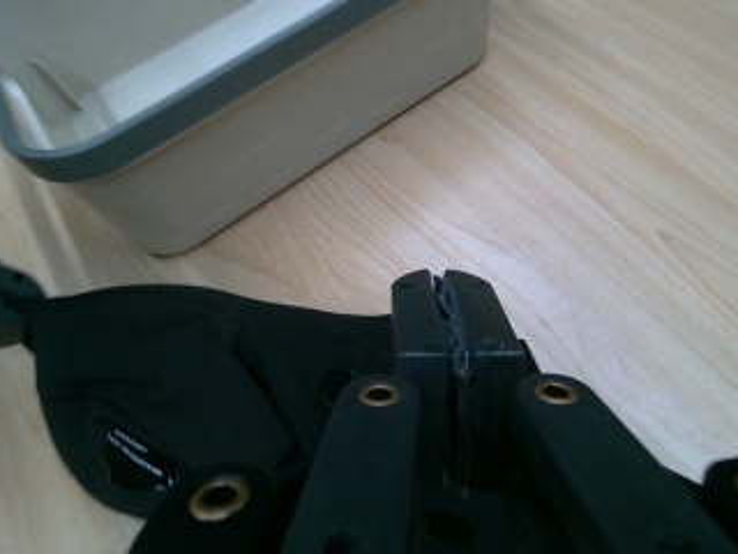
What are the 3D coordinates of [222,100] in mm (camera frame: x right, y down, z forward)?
(-61, -74, 211)

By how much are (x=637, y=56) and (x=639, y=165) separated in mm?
85

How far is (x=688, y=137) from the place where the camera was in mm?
256

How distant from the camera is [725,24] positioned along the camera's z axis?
0.291m

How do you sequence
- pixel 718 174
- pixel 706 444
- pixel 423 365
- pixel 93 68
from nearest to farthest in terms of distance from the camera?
pixel 423 365 → pixel 706 444 → pixel 718 174 → pixel 93 68

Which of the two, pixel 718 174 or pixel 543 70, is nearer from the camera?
pixel 718 174

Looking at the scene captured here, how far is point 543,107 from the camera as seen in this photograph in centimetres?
28.4

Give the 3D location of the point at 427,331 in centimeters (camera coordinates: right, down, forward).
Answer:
(1.0, 0.9, 8.7)

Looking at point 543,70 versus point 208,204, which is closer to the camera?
point 208,204

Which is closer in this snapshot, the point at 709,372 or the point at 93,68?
the point at 709,372

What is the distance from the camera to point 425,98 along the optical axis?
0.302m

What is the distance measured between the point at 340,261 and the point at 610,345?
0.435ft

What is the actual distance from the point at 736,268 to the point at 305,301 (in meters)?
0.202

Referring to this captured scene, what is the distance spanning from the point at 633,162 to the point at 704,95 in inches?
2.56

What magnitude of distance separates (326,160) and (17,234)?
0.191 m

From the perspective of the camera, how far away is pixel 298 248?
0.872 ft

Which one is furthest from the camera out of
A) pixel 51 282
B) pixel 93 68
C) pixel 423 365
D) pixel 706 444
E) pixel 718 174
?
pixel 93 68

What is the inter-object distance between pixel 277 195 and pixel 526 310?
0.494ft

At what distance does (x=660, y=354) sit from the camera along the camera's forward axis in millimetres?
206

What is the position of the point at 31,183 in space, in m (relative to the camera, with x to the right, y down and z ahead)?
(-0.214, -0.059, 0.327)

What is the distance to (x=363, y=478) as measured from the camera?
0.183ft

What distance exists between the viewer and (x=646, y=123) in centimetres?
26.5

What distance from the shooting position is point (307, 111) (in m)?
0.249
